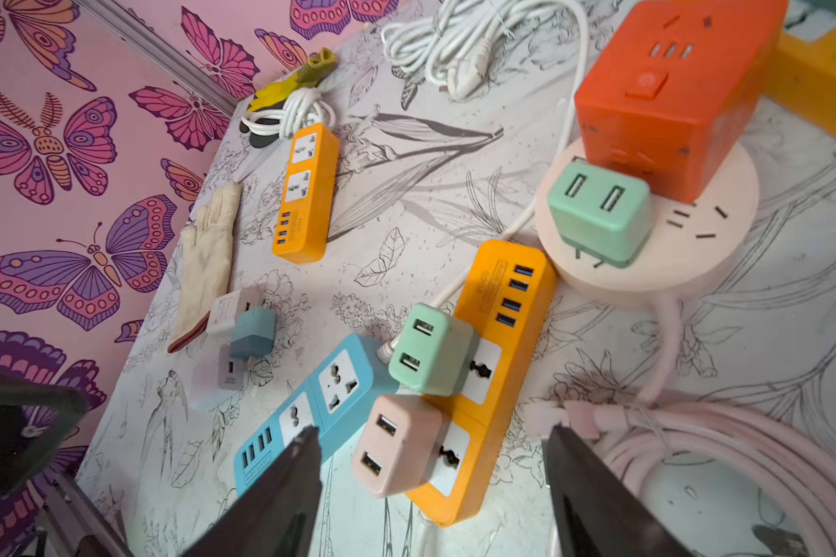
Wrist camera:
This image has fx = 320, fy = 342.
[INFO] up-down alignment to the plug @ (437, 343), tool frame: 0.020 metres down
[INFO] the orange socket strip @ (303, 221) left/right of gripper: left
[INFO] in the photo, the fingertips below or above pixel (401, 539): above
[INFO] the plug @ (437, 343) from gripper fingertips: 0.073 metres
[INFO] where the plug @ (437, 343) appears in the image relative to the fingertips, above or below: above
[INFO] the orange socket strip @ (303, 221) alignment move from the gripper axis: 0.146 metres left / 0.029 metres down
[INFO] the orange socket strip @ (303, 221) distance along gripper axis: 0.273 metres
